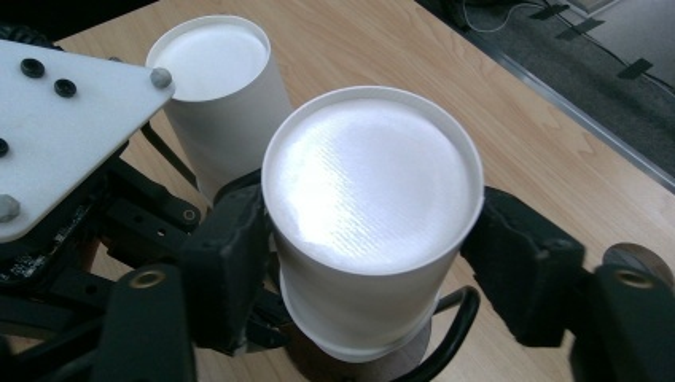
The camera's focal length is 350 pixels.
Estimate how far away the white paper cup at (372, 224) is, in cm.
8.4
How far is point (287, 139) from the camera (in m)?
0.093
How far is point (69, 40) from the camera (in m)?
0.407
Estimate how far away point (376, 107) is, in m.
0.097
